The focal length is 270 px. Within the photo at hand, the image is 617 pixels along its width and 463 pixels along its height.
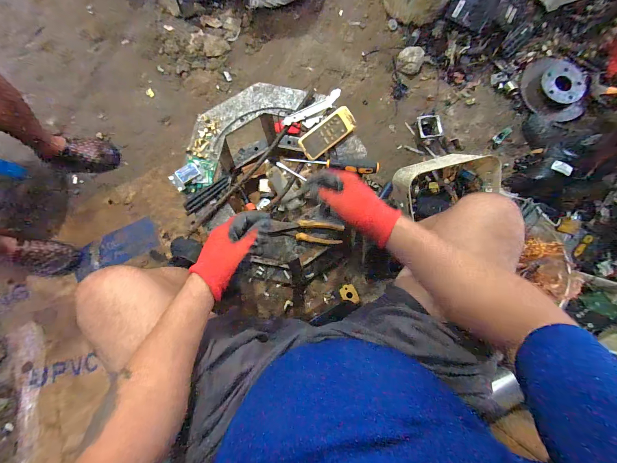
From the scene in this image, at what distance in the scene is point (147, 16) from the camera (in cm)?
110.9

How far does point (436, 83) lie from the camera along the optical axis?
3.303ft

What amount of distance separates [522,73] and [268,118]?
0.937 metres

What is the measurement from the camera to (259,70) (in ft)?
3.448

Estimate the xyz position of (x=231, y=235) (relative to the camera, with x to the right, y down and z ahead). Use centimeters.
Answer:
(-11.6, 0.6, 40.9)

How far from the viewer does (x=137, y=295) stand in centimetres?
40.5

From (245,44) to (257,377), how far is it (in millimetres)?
1193

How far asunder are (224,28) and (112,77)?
47.6 cm

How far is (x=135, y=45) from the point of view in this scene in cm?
108.6

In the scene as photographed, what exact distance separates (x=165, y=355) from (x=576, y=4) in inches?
67.35

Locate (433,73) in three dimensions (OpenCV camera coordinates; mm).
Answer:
(463, -583, 1004)

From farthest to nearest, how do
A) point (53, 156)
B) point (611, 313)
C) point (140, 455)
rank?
point (53, 156) > point (611, 313) > point (140, 455)

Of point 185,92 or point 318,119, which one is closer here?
point 318,119

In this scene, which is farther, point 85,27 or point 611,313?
point 85,27

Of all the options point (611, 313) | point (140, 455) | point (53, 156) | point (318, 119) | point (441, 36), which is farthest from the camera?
point (441, 36)

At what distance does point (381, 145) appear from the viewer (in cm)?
98.4

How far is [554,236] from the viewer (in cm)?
69.7

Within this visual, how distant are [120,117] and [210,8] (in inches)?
22.46

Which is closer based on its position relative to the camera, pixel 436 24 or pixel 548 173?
pixel 548 173

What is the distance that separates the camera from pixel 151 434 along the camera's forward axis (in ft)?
1.049

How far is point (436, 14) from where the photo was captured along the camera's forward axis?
97.7 cm

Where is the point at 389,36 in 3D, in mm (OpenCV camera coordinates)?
(304, -738, 1025)

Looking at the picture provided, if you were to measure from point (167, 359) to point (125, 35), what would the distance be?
133.2 cm
